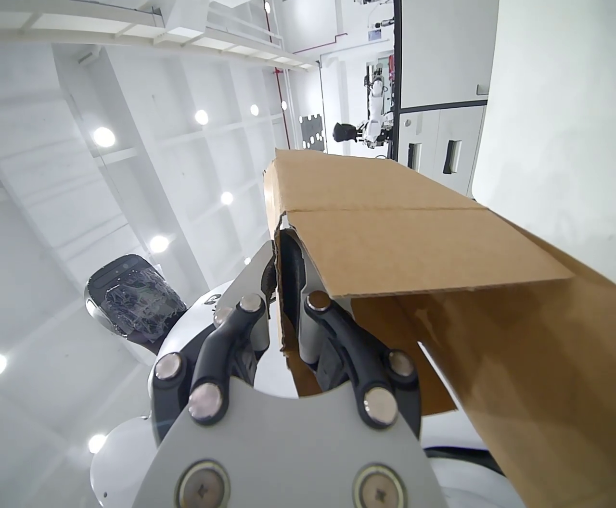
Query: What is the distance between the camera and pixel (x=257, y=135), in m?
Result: 6.45 metres
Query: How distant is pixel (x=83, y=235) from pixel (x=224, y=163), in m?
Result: 3.26 metres
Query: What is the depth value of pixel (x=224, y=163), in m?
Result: 5.27 metres
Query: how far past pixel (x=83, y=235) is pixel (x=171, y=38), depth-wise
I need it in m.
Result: 0.96 metres
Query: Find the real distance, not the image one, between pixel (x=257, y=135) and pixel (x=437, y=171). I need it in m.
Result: 6.50 metres
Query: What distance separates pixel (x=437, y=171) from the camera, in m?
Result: 0.91 metres
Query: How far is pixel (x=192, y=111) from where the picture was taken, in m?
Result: 4.49 metres
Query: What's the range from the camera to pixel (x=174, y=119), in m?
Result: 4.13 metres
